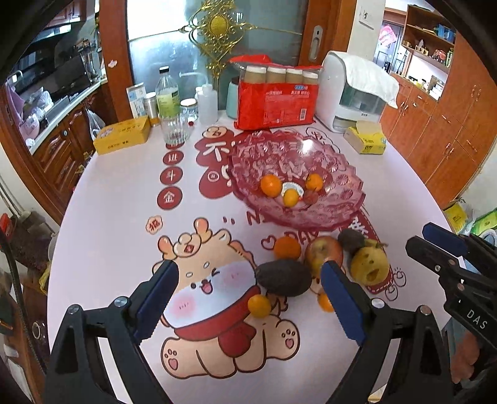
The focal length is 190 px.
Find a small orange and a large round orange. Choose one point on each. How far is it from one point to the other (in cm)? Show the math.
Small orange: at (271, 185), depth ≈ 36.1 cm
Large round orange: at (314, 181), depth ≈ 37.9 cm
Difference across the image ≈ 9.5 cm
Depth difference = 37.9 − 36.1 = 1.8 cm
Total distance = √(difference across the image² + depth difference²) = √(9.5² + 1.8²) = 9.7 cm
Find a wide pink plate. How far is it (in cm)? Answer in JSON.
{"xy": [289, 154], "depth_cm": 43.9}
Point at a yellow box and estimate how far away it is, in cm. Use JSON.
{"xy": [130, 132], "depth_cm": 44.8}
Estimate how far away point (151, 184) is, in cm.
39.0
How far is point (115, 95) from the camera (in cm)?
45.8
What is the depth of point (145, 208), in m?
0.35
